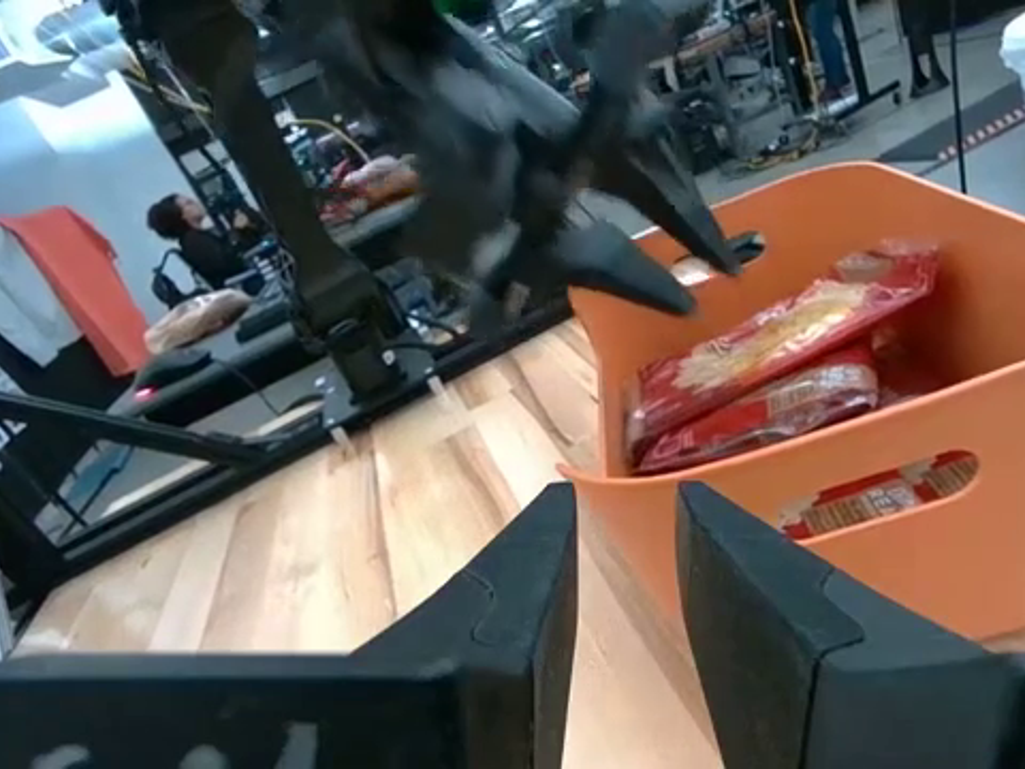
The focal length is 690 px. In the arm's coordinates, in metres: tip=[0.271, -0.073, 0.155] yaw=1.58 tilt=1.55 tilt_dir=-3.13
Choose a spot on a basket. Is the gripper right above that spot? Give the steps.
Basket: at (1000, 428)
Going straight down, the gripper lands: below the picture
Gap right in the picture ≈ 0.095 m
Gap up in the picture ≈ 0.082 m
Picture right, in the arm's axes = (cos(yaw), sin(yaw)) = (cos(1.58), sin(1.58)) = (-0.009, 1.000)
Picture up, in the arm's axes = (-sin(yaw), cos(yaw)) = (-1.000, -0.009)
Move = gap right · picture right + gap up · picture up = 0.095 · (-0.009, 1.000) + 0.082 · (-1.000, -0.009) = (-0.083, 0.094) m
Goal = tip + move = (0.271, -0.073) + (-0.083, 0.094) = (0.188, 0.021) m
Length of the move = √((-0.083)² + 0.094²) = 0.125 m
Lined up (within 0.02 m)? 0.125 ≥ 0.02, so no
